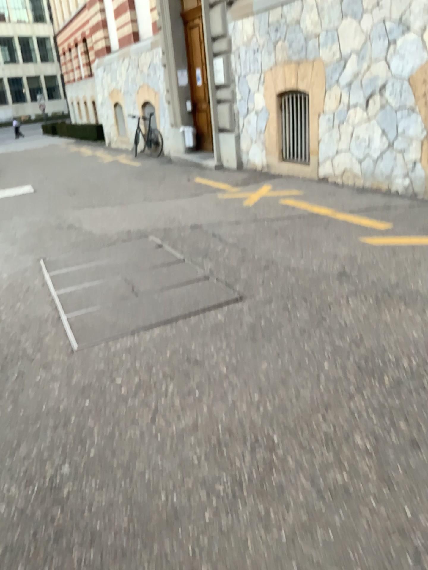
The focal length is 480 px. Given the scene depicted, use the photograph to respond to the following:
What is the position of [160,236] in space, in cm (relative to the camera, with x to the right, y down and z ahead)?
(-54, -44, 495)

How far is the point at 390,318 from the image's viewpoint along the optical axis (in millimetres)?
2705

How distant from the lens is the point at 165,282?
12.1ft

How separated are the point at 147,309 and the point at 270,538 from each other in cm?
198

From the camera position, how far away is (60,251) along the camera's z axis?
4.84 m

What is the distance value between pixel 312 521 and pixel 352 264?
2.30m

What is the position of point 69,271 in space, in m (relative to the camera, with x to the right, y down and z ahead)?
(-1.27, -0.06, 4.22)

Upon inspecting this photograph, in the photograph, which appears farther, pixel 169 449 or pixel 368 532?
pixel 169 449

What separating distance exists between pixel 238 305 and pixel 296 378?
0.94 m

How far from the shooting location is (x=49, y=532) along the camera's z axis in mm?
1650

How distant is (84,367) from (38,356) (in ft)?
1.31

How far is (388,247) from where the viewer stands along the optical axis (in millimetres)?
3803

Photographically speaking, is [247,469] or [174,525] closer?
[174,525]

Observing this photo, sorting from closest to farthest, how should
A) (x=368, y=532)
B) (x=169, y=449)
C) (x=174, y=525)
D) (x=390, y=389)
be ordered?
(x=368, y=532), (x=174, y=525), (x=169, y=449), (x=390, y=389)

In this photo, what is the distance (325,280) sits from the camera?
3342 mm

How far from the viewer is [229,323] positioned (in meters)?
2.93

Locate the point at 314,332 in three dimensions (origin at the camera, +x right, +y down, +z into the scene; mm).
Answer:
(570, 298, 2684)

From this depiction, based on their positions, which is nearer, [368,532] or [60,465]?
[368,532]

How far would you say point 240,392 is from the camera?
224 centimetres

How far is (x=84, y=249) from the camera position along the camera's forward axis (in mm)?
4816

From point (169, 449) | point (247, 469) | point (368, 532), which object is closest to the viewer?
point (368, 532)

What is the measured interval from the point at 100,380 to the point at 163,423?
0.56 metres

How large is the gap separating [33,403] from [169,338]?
0.82 meters
